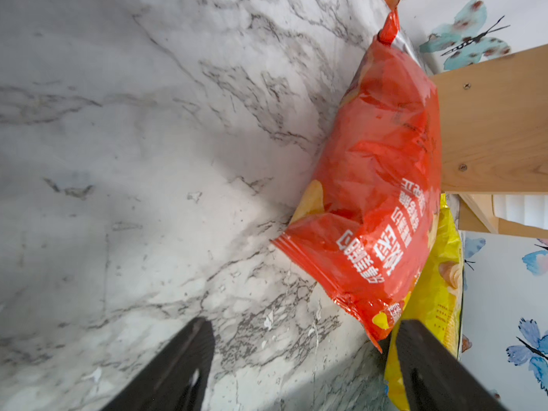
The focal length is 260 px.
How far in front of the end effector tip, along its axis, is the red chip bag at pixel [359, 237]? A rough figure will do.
4 centimetres more.

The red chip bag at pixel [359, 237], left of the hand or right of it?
The red chip bag at pixel [359, 237]? right.

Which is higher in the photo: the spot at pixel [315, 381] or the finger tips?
In the photo, the finger tips appear higher than the spot at pixel [315, 381].

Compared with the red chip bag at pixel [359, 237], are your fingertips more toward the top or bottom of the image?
The fingertips are nearer the bottom of the image than the red chip bag at pixel [359, 237].

